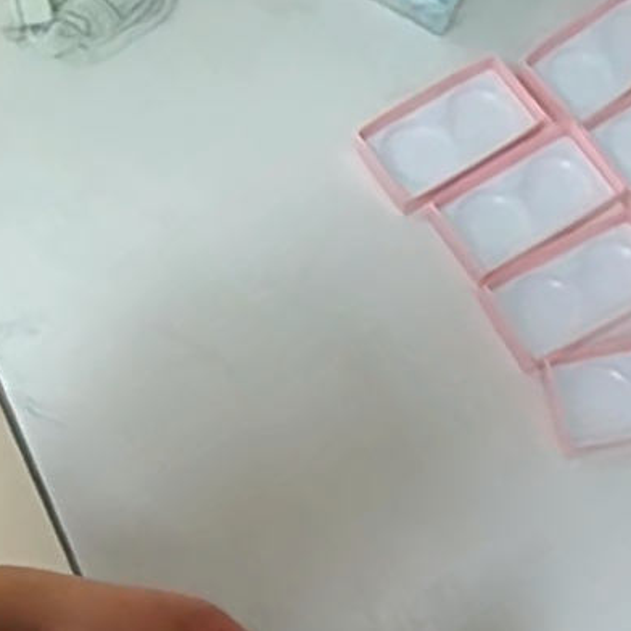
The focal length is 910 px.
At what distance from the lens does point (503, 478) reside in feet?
2.273

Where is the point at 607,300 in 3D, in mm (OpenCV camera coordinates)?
(234, -12, 728)

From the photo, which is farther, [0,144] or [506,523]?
[0,144]

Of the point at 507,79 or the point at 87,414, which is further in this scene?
the point at 507,79

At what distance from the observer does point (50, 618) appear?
17.79 inches

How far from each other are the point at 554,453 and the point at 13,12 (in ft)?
1.922

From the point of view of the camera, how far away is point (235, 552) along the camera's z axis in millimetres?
679

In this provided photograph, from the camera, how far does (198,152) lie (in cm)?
79.2

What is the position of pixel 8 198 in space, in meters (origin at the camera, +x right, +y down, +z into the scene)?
(-0.250, -0.093, 0.763)

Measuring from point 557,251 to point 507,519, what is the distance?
0.221 m

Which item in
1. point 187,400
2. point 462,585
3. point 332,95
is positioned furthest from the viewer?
point 332,95

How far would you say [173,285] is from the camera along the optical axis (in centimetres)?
75.4

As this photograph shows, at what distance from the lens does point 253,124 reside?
0.799 metres

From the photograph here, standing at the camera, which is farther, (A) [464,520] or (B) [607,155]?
(B) [607,155]

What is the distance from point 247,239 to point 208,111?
12.3 centimetres

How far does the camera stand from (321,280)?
2.497 ft

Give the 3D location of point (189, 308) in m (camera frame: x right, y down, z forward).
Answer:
(-0.103, -0.005, 0.749)

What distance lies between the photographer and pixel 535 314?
720 mm

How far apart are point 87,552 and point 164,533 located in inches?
2.30

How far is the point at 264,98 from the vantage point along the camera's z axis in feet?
2.652

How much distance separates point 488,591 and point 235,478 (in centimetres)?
21.4

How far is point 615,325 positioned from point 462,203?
16.2 cm

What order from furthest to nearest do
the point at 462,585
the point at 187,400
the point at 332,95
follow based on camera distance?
the point at 332,95 → the point at 187,400 → the point at 462,585
